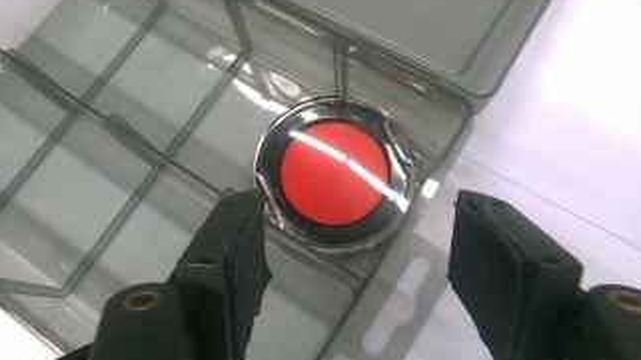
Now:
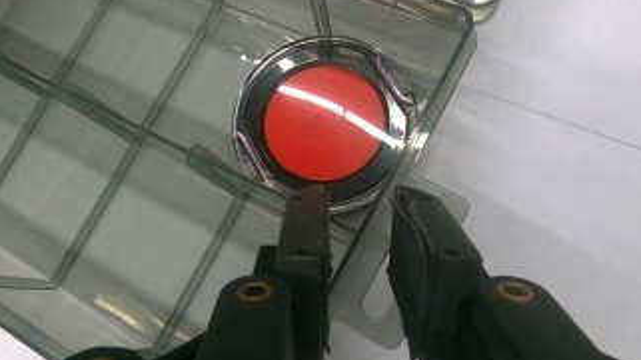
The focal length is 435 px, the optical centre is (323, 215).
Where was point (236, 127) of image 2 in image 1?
[256, 166]
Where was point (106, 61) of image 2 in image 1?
[136, 85]
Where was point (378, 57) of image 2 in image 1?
[387, 121]
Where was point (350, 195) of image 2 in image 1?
[352, 239]
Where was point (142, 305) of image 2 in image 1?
hidden
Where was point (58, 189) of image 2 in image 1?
[78, 199]
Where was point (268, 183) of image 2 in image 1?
[281, 222]
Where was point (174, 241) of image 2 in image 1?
hidden
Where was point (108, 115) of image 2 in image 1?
[134, 136]
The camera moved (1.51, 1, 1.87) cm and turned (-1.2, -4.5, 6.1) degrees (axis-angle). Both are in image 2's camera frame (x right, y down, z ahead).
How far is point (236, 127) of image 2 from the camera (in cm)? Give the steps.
In image 1: (256, 166)
Lens distortion: small
With the camera's turn undone = (256, 166) rotated by (1.2, 4.5, -6.1) degrees = (285, 163)
Parallax in x = 285 - 236 = 49 px
Pixels from centre = 285 - 323 = -38 px
Depth = (focal length * move right - pixels from centre * move ahead) / parallax = (435 * 1.51 - (-38) * 1.87) / 49 = (656.85 - (-71.06)) / 49 = 727.91 / 49 = 14.9 cm
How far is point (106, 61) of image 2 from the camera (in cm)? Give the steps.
In image 1: (136, 85)
Lens distortion: small
With the camera's turn undone = (136, 85) rotated by (1.2, 4.5, -6.1) degrees = (161, 98)
Parallax in x = 161 - 106 = 55 px
Pixels from centre = 161 - 323 = -162 px
Depth = (focal length * move right - pixels from centre * move ahead) / parallax = (435 * 1.51 - (-162) * 1.87) / 55 = (656.85 - (-302.94)) / 55 = 959.79 / 55 = 17.5 cm
